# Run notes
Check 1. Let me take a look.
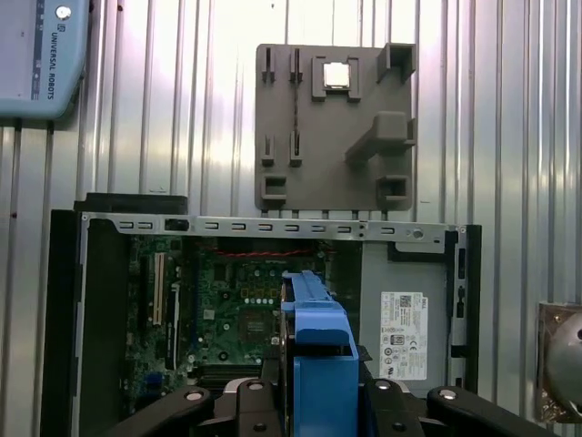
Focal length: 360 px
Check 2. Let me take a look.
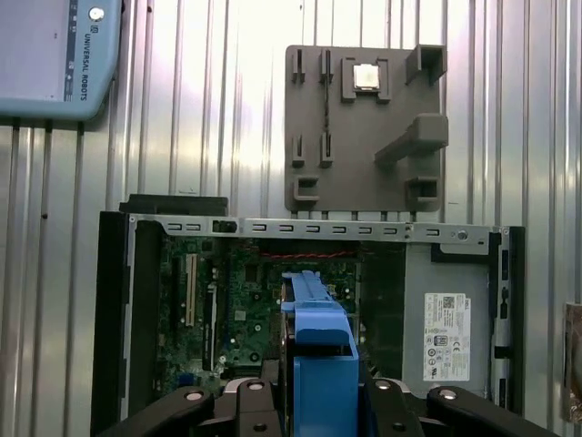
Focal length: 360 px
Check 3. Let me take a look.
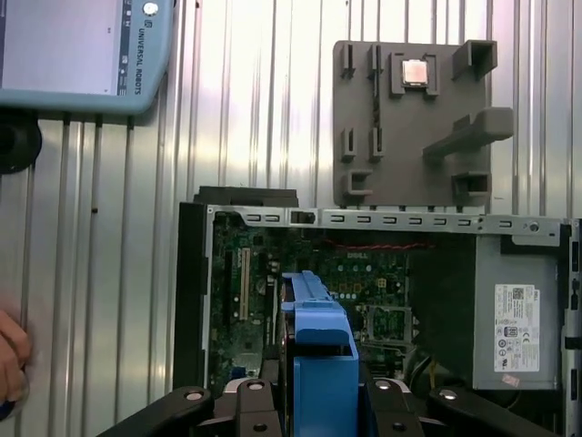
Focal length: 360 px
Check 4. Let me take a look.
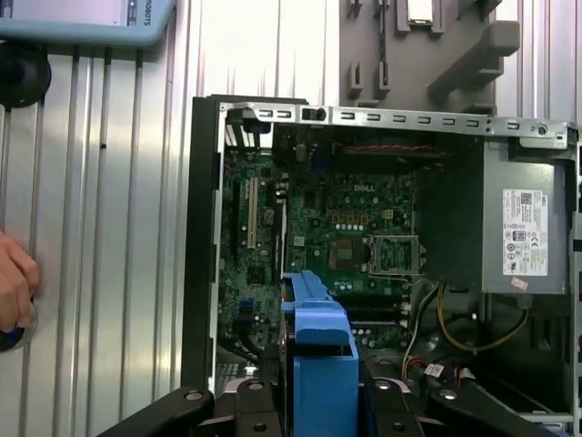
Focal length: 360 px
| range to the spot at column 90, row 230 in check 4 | 18 inches. |
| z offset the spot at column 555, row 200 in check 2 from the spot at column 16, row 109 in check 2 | 3 inches. |
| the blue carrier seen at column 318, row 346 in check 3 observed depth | 5 inches. |
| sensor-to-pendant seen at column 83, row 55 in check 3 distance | 17 inches. |
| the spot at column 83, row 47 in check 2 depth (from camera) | 17 inches. |
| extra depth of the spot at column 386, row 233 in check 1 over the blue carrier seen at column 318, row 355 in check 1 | 7 inches. |
